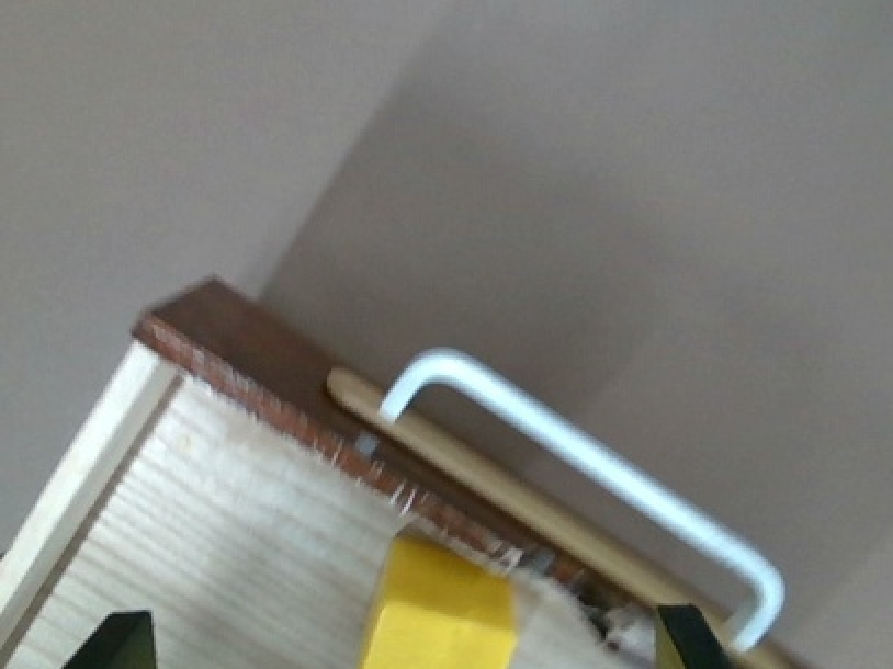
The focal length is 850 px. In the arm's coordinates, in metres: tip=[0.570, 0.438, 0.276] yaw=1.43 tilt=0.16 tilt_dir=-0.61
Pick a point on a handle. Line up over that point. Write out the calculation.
Handle: pixel (448, 367)
Going straight down, the gripper lands at: (454, 386)
Error right in the image ≈ -0.002 m
Error up in the image ≈ 0.008 m
Image right, in the arm's axes = (cos(yaw), sin(yaw)) = (cos(1.43), sin(1.43)) = (0.140, 0.990)
Image up, in the arm's axes = (-sin(yaw), cos(yaw)) = (-0.990, 0.140)
Move = error right · image right + error up · image up = -0.002 · (0.140, 0.990) + 0.008 · (-0.990, 0.140) = (-0.008, -0.001) m
Target = tip + move = (0.570, 0.438) + (-0.008, -0.001) = (0.562, 0.437) m
Length of the move = √((-0.008)² + (-0.001)²) = 0.008 m
Lined up already (within 0.02 m)? 0.008 < 0.02, so yes
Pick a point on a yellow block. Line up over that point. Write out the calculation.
Yellow block: pixel (439, 641)
Going straight down, the gripper lands at: (454, 386)
Error right in the image ≈ -0.005 m
Error up in the image ≈ -0.085 m
Image right, in the arm's axes = (cos(yaw), sin(yaw)) = (cos(1.43), sin(1.43)) = (0.140, 0.990)
Image up, in the arm's axes = (-sin(yaw), cos(yaw)) = (-0.990, 0.140)
Move = error right · image right + error up · image up = -0.005 · (0.140, 0.990) + (-0.085) · (-0.990, 0.140) = (0.083, -0.017) m
Target = tip + move = (0.570, 0.438) + (0.083, -0.017) = (0.653, 0.421) m
Length of the move = √(0.083² + (-0.017)²) = 0.085 m
Lined up already (within 0.02 m)? 0.085 ≥ 0.02, so no
